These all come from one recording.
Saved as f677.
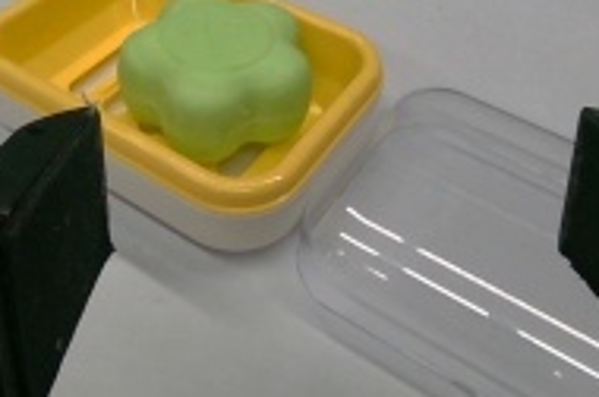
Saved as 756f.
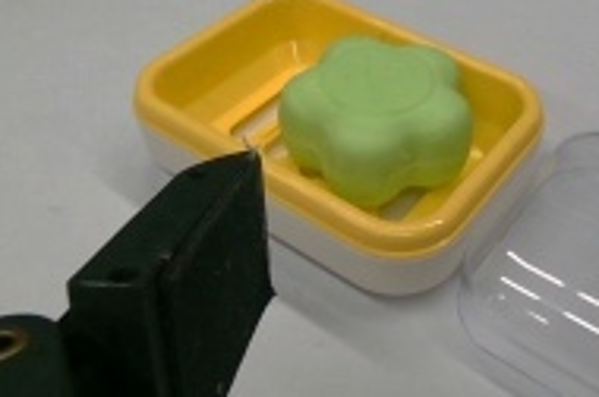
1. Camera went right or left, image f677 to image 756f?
left
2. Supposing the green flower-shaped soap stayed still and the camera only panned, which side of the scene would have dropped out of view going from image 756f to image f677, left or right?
left
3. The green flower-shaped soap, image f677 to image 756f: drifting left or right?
right
